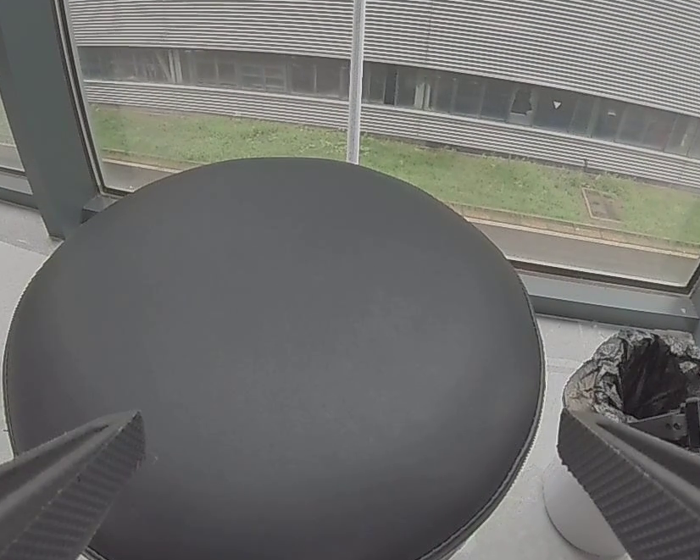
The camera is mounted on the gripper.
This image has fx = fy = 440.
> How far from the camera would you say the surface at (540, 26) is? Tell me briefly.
Close to 57.9 cm.
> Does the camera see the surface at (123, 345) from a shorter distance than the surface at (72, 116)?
yes
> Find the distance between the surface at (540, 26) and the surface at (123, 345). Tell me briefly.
Close to 69.9 cm.
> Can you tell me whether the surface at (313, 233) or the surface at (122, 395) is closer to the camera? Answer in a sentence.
The nearer one is the surface at (122, 395).
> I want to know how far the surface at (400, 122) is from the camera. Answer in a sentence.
It's about 74.6 cm away.
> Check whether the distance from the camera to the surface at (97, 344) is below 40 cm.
yes
